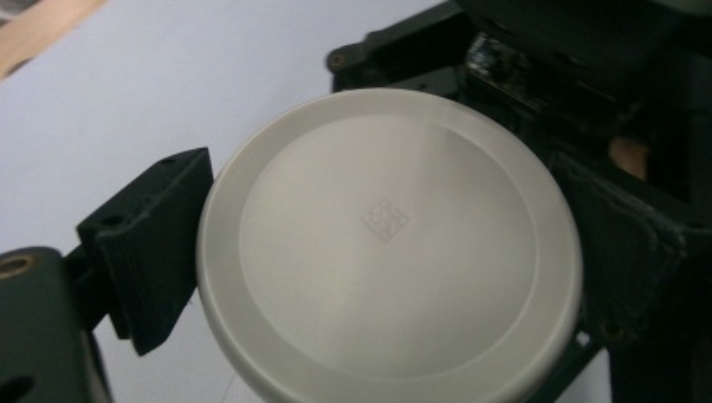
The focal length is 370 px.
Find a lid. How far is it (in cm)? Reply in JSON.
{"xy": [388, 256], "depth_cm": 7.9}
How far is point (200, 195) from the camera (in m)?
0.09
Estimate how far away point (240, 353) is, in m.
0.07
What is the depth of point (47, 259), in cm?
6.4
